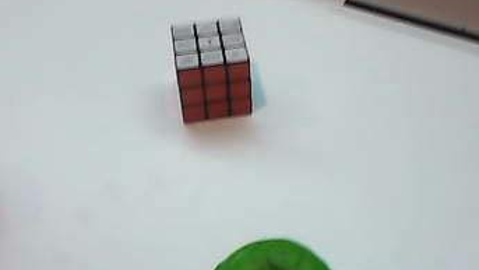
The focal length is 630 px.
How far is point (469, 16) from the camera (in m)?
0.641
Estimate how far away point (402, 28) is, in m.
0.624
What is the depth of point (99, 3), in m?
0.646
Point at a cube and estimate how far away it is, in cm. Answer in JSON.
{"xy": [210, 49], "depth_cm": 50.2}
